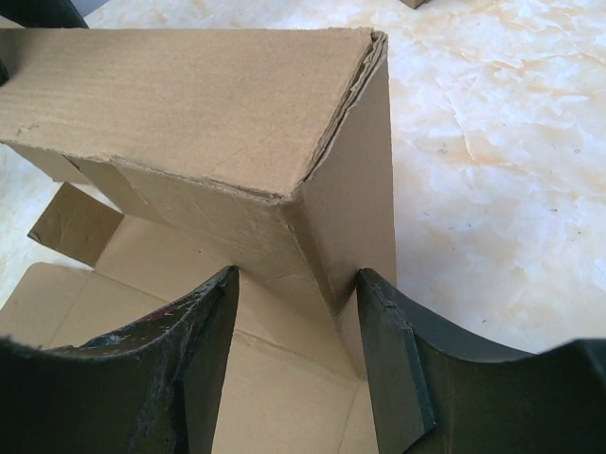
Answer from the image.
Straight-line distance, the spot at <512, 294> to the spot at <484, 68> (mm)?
Somewhere around 197 mm.

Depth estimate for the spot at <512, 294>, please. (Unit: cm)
It's about 22.8 cm away.

